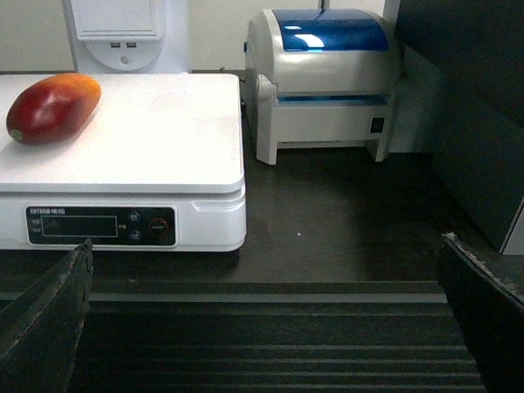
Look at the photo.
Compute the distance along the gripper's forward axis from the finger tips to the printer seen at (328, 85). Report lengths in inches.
15.8 inches
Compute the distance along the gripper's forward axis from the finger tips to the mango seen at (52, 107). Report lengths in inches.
11.1 inches
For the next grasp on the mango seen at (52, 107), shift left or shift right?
left
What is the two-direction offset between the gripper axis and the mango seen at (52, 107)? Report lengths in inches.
left: 6.6 inches, down: 3.2 inches
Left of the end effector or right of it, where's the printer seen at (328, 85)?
right
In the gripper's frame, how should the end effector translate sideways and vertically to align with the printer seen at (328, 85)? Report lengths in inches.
right: 4.5 inches, down: 4.0 inches
